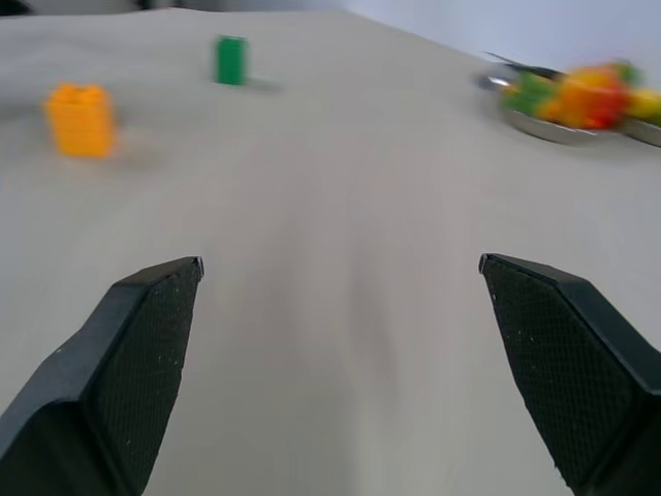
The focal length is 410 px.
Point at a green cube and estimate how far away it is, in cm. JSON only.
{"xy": [230, 49], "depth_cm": 41.6}
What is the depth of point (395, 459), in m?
0.15
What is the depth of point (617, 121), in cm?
45.1
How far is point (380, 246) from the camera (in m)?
0.25
